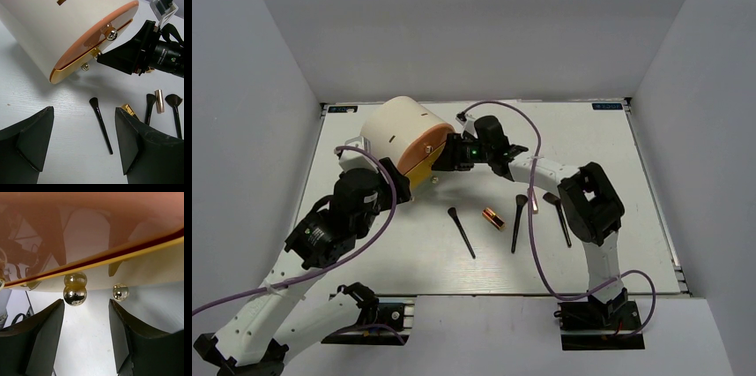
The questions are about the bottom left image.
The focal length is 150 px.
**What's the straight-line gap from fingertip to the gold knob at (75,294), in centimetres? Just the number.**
1.7

